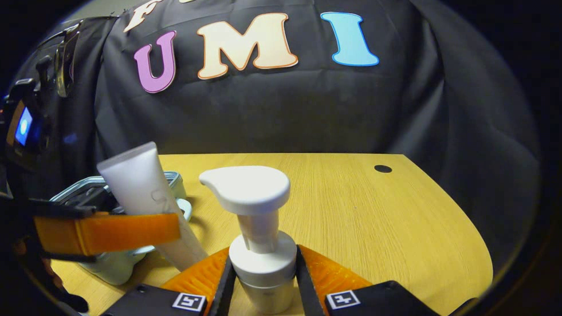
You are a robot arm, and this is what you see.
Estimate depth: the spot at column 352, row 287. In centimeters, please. 7.1 cm.
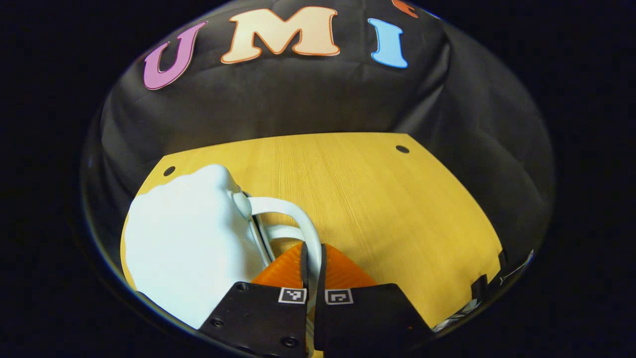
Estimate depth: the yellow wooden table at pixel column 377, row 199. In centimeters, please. 33.2 cm.
